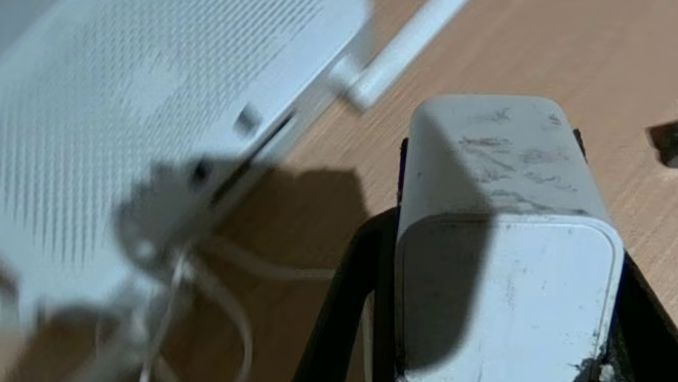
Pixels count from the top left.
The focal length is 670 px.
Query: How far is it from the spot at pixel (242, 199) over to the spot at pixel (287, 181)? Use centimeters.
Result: 2.5 cm
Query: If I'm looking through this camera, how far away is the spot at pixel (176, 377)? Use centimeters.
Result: 33.4 cm
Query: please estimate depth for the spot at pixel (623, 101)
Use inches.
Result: 13.4 in
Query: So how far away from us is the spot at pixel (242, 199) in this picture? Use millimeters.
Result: 357 mm
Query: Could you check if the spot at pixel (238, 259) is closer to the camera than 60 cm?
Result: yes
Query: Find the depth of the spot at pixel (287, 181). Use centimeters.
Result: 36.1 cm
